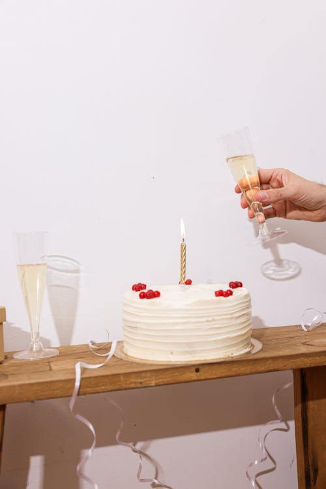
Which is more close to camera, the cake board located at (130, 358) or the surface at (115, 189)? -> cake board located at (130, 358)
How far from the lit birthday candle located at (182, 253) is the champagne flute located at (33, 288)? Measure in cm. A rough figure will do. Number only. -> 22
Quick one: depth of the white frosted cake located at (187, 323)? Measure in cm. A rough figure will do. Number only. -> 105
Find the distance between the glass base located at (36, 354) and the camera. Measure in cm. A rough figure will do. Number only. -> 114
